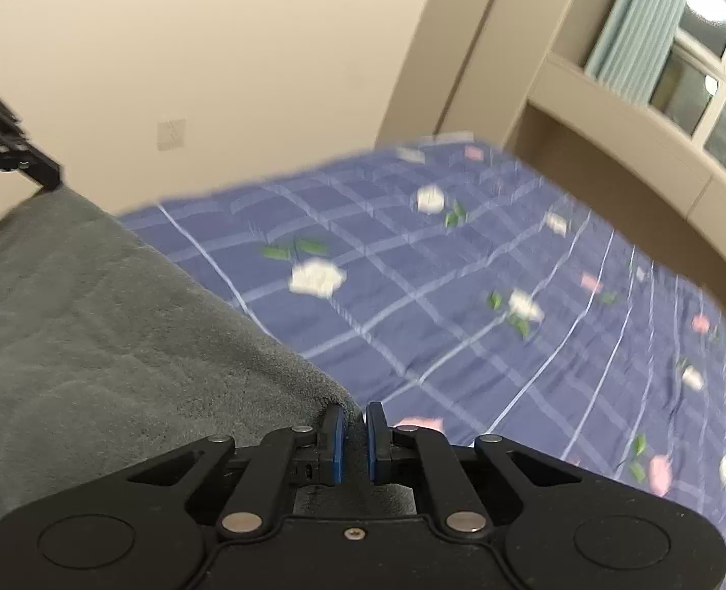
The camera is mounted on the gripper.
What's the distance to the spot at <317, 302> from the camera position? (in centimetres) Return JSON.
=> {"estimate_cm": 31.5}
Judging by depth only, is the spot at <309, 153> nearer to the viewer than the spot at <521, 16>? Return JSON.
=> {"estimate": false}
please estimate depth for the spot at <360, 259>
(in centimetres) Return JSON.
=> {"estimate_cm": 37.3}
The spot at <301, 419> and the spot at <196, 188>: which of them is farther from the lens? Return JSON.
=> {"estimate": "spot at <196, 188>"}
